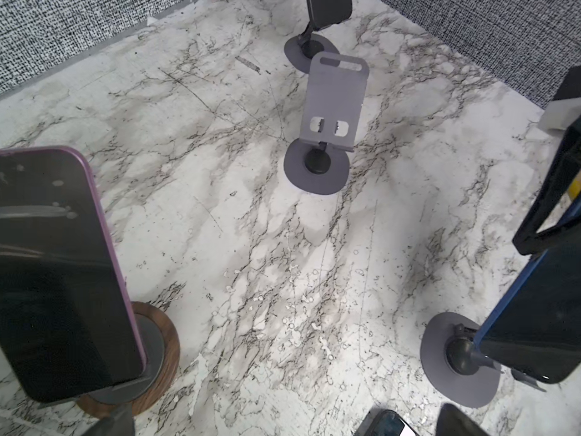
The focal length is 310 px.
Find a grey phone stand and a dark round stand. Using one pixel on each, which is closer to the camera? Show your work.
Grey phone stand: pixel (317, 160), depth: about 37.0 cm
Dark round stand: pixel (468, 382), depth: about 29.8 cm
Depths: 29.8 < 37.0
Closer: dark round stand
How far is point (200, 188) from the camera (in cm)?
34.4
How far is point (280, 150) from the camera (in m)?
0.379
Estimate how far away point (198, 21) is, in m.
0.450
